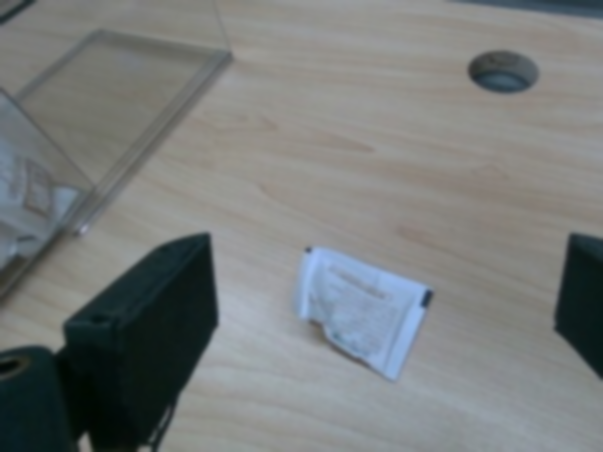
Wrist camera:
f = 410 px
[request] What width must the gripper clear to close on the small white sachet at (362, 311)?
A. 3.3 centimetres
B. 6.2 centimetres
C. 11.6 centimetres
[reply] B
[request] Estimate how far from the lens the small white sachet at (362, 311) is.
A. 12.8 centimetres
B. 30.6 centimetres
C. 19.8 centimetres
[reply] C
